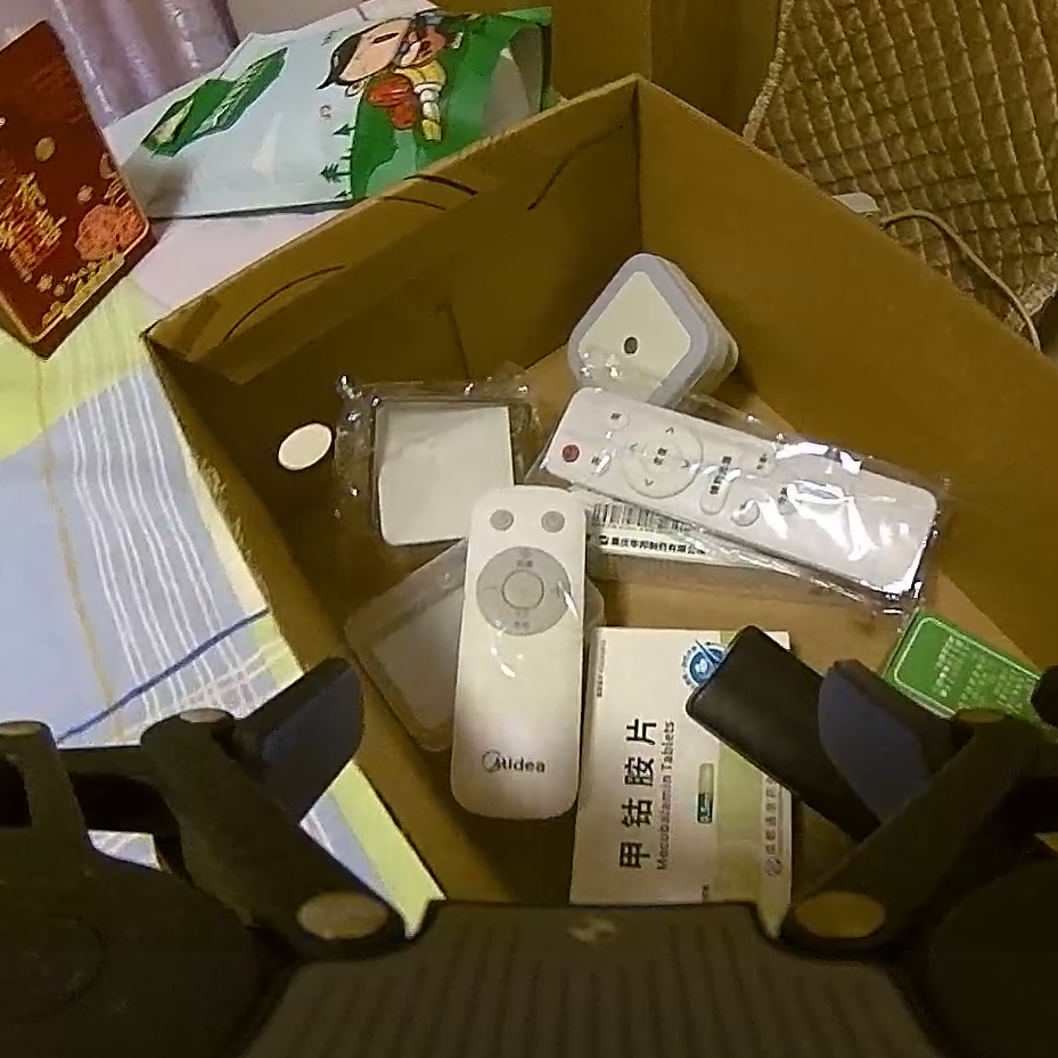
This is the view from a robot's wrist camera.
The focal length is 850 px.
**Question:** Suppose the robot wants the green packet @ (x=961, y=669) to leave its view as fast as possible. Should it rotate the camera right or left?
**Answer:** left

**Question:** For an arm entering from the left edge of the camera's view, which of the wrapped white remote @ (x=728, y=481) or the green packet @ (x=961, y=669) is first in line?
**Answer:** the wrapped white remote

**Question:** Suppose someone pokes the green-and-white cartoon bag @ (x=352, y=116) so it slides right in the picture; does it go away from the centre or toward the centre of the frame?
**Answer:** toward the centre

